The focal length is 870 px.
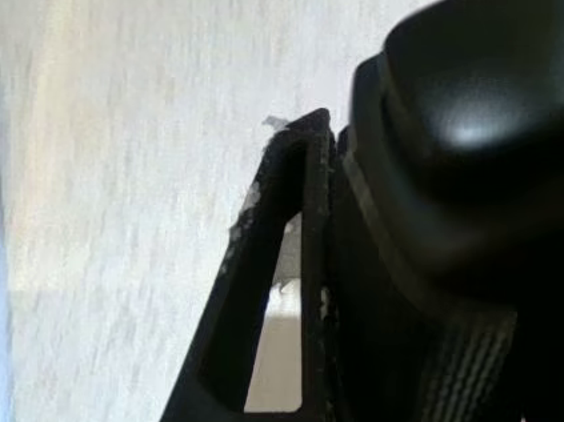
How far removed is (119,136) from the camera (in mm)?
319

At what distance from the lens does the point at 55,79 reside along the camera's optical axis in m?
0.336

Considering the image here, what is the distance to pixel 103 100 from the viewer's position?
326 millimetres

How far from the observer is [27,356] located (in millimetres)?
296

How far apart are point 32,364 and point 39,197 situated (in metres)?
0.060

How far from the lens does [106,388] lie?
285 mm

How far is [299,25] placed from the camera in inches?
12.49

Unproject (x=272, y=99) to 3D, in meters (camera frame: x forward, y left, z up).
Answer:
(0.310, 0.003, 0.040)

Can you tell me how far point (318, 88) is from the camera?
1.003ft

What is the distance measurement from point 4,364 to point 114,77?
4.35 inches

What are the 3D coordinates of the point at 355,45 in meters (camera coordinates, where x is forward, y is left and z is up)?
(0.308, -0.027, 0.059)

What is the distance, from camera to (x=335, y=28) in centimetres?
31.3

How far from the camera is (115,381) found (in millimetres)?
285

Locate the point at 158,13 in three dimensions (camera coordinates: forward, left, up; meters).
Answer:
(0.335, 0.047, 0.076)
